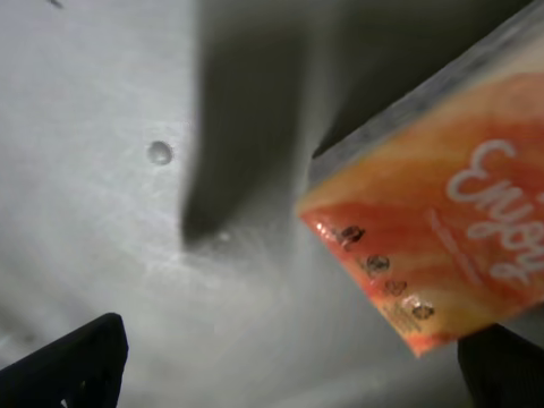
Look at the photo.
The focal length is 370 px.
quick q: the surface at 223,264 farther from cam than the surface at 319,69?
(A) Yes (B) No
-> A
quick q: the surface at 159,184 farther from cam than the surface at 397,87?
(A) Yes (B) No
-> A
quick q: the surface at 372,229 farther from cam than the surface at 51,135?
(A) Yes (B) No
-> B
